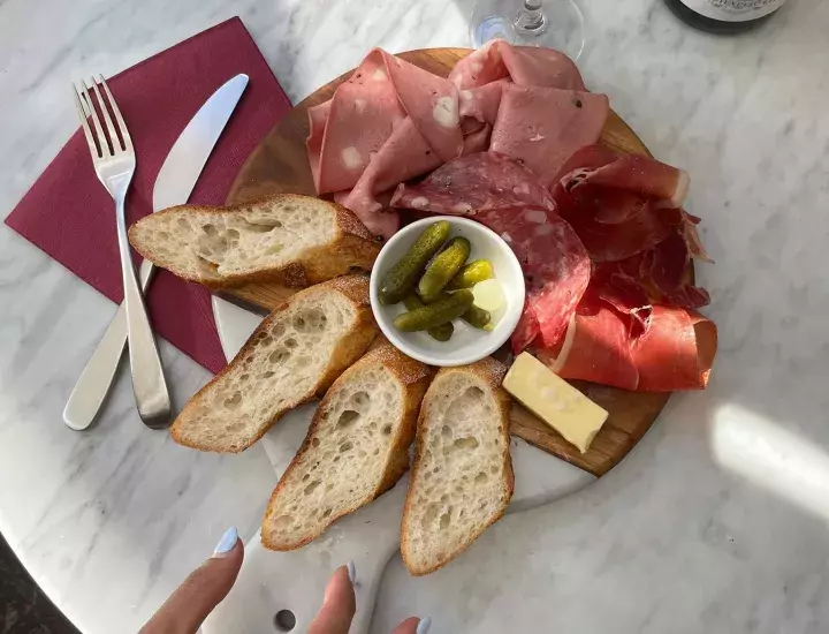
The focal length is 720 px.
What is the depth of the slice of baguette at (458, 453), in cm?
32.5
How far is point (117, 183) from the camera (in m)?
0.37
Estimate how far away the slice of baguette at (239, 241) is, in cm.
35.1
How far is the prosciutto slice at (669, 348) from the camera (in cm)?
33.4
